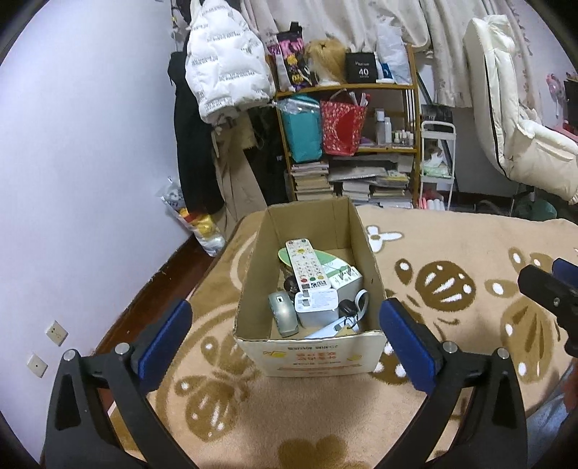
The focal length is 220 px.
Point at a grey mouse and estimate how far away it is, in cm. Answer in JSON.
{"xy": [284, 318], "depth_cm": 25.8}
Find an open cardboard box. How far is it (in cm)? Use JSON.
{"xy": [311, 355], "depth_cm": 18.8}
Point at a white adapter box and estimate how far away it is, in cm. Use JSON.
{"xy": [317, 307], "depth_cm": 24.9}
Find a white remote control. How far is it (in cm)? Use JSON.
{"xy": [306, 265], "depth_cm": 32.5}
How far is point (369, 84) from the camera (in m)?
0.789
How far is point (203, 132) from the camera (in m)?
0.875
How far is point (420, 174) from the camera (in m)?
0.943
